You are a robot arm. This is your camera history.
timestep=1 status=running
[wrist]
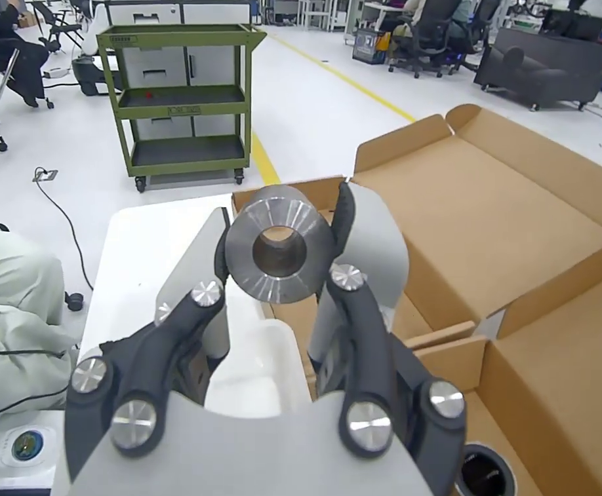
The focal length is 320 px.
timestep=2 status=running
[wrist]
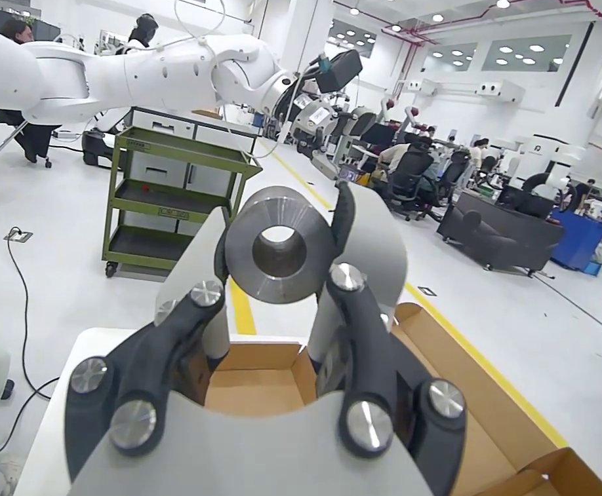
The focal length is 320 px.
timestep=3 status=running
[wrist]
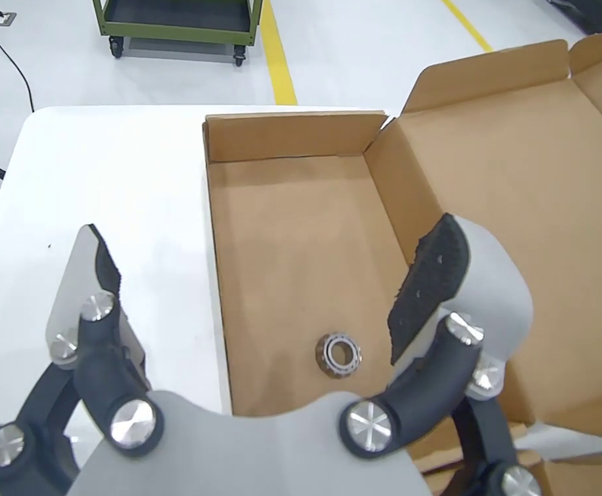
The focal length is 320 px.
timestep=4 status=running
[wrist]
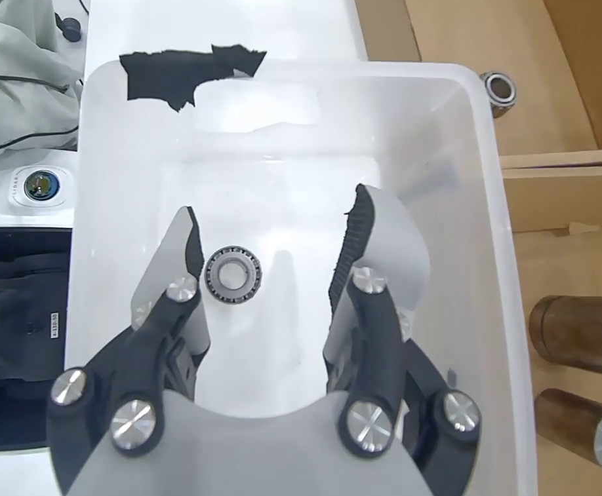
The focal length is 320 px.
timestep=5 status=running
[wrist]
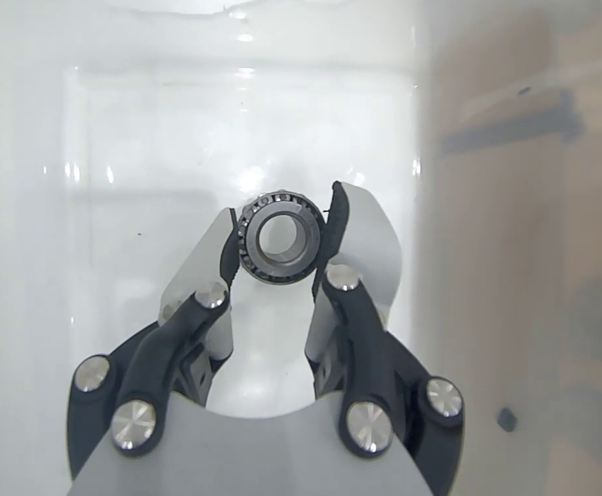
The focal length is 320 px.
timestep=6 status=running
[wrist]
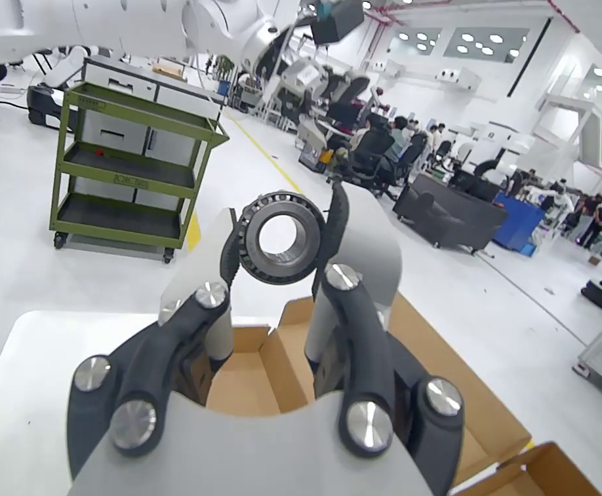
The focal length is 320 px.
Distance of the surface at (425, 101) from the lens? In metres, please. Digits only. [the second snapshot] 6.13
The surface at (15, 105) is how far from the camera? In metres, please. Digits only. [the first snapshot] 2.26
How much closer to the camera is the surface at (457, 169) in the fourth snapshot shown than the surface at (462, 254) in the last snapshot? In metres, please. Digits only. 3.57
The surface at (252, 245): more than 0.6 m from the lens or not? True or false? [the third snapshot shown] false
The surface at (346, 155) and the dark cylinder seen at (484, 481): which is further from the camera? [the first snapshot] surface at (346, 155)
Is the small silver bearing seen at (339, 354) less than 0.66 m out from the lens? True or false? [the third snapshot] true
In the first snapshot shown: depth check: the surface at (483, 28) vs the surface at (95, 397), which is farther surface at (483, 28)
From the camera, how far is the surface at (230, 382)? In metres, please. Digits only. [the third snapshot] 0.27
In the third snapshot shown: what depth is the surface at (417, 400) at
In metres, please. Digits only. 0.07
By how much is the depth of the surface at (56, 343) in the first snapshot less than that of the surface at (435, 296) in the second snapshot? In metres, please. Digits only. 1.96
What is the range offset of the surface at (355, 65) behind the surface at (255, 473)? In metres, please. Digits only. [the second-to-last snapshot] 0.09
